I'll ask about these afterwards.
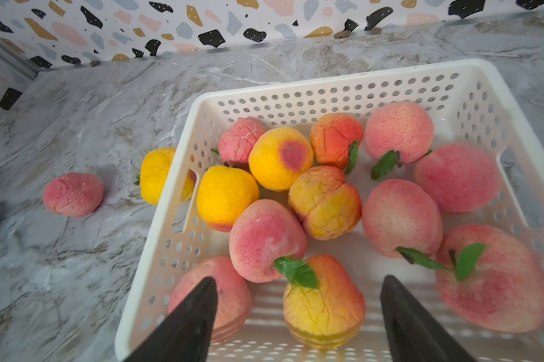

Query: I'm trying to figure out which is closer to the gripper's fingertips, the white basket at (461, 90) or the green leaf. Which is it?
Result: The green leaf.
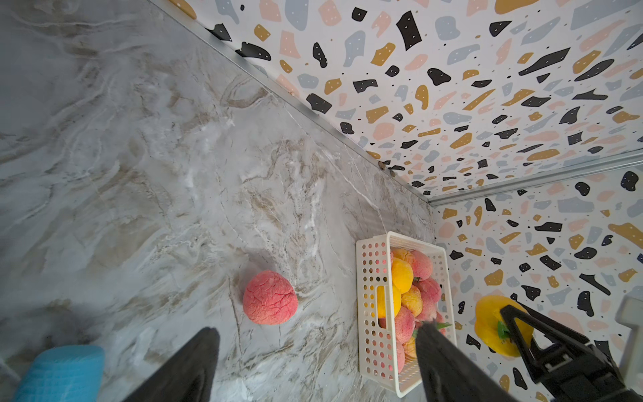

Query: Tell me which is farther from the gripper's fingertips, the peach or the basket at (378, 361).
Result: The basket.
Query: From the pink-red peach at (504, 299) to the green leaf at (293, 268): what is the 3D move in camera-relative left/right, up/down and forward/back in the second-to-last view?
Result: Left: 14.7 cm / up: 0.3 cm / forward: 3.8 cm.
